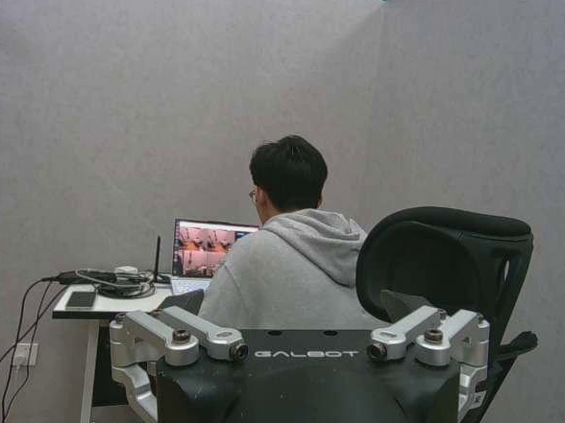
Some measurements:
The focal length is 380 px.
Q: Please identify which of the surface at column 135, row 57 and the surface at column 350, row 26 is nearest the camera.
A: The surface at column 135, row 57
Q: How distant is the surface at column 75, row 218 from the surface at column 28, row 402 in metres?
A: 0.75 m
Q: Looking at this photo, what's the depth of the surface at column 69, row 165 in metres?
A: 1.46 m
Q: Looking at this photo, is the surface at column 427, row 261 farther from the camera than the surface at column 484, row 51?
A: No
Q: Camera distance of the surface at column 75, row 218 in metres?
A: 1.47 m
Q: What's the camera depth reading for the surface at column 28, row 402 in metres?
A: 1.46 m
